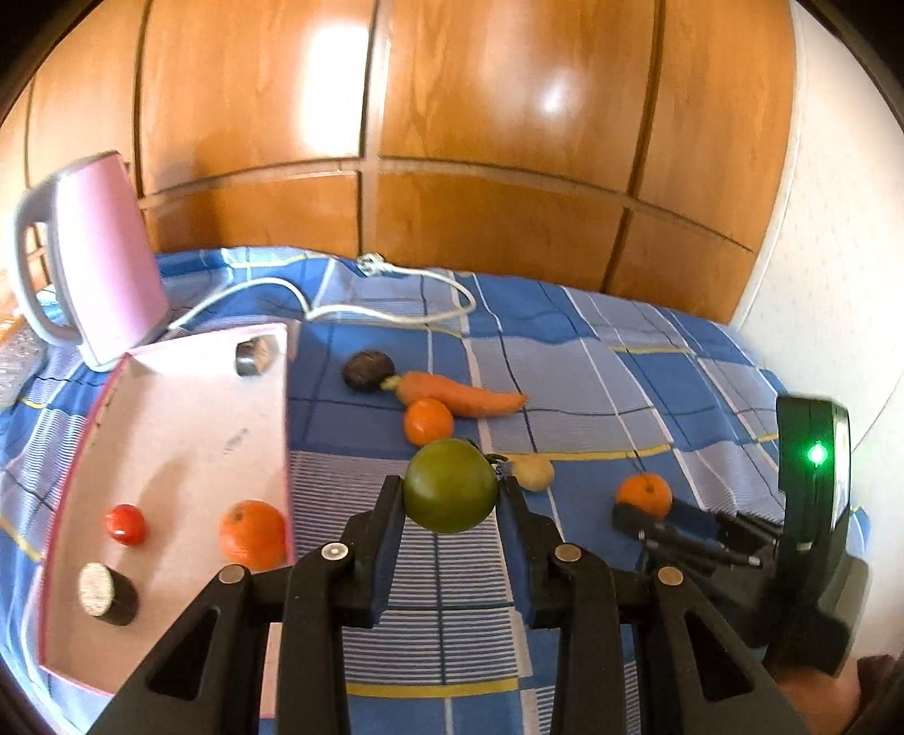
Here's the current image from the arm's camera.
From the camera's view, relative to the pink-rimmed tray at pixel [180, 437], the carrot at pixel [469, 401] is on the right.
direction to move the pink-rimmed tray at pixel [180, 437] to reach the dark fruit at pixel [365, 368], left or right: right
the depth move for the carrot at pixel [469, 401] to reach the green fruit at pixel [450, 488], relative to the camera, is closer
